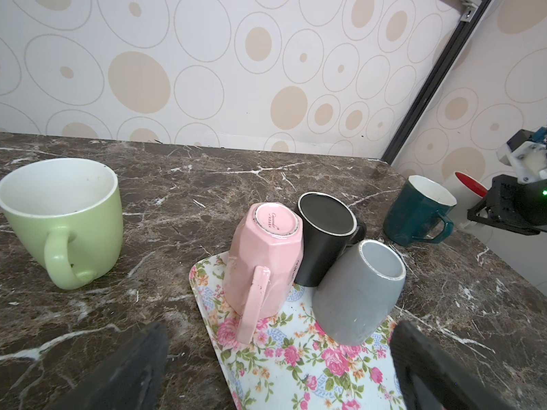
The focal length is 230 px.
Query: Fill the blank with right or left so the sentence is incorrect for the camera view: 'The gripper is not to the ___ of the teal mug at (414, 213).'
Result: left
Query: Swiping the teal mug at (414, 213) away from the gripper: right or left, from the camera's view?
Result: right
